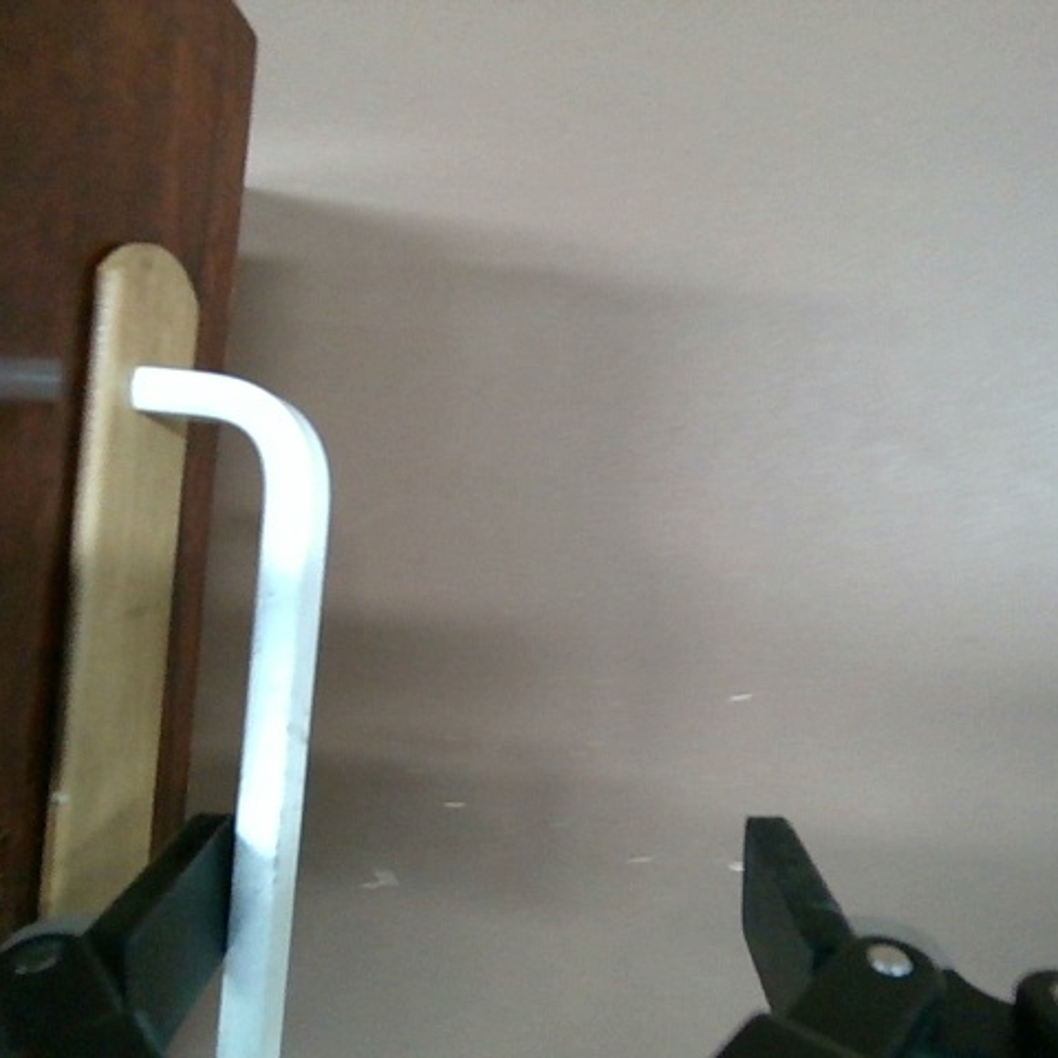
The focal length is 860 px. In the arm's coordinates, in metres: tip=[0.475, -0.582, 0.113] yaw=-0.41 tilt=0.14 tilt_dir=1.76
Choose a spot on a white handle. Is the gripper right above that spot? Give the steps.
White handle: at (285, 706)
Going straight down, the gripper lands at: (546, 735)
Offset right in the picture ~ -0.030 m
Offset up in the picture ~ 0.035 m
Picture right, in the arm's axes = (cos(yaw), sin(yaw)) = (cos(-0.41), sin(-0.41)) = (0.917, -0.399)
Picture up, in the arm's axes = (-sin(yaw), cos(yaw)) = (0.399, 0.917)
Move = offset right * picture right + offset up * picture up = -0.030 * (0.917, -0.399) + 0.035 * (0.399, 0.917) = (-0.014, 0.044) m
Target = tip + move = (0.475, -0.582) + (-0.014, 0.044) = (0.461, -0.538) m
Distance to move = sqrt((-0.014)**2 + 0.044**2) = 0.046 m
Lined up (within 0.02 m)? 0.046 >= 0.02, so no
